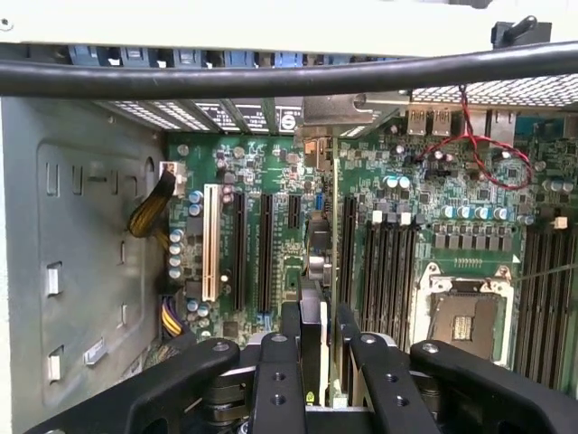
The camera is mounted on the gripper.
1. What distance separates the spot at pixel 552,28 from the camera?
11.5 cm
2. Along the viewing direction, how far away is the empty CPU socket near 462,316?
27.5 cm
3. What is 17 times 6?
102
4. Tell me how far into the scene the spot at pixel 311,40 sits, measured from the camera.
11.3 cm
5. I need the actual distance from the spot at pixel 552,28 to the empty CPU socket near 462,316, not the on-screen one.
21.7 cm
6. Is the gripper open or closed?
Its fingers are close together, but I can't tell whether they are fully closed.
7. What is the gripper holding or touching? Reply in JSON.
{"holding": "unclear", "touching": "unclear"}
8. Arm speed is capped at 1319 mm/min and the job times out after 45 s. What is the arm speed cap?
The arm speed is capped at 1319 mm/min.
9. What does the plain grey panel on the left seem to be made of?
Sheet metal
